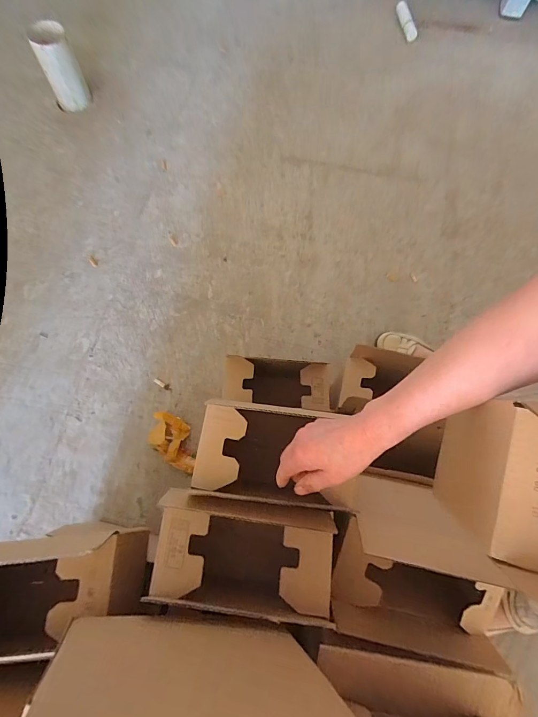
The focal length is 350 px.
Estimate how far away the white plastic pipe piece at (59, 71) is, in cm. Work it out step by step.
Edge pixels: (40, 20), (79, 111)
True size ~ 34.2 cm
Size in the image = sqrt((79 - 40)**2 + (111 - 20)**2) = 99 px
Depth = focal length * true size / size in the image = 350 * 34.2 / 99 = 120.9 cm
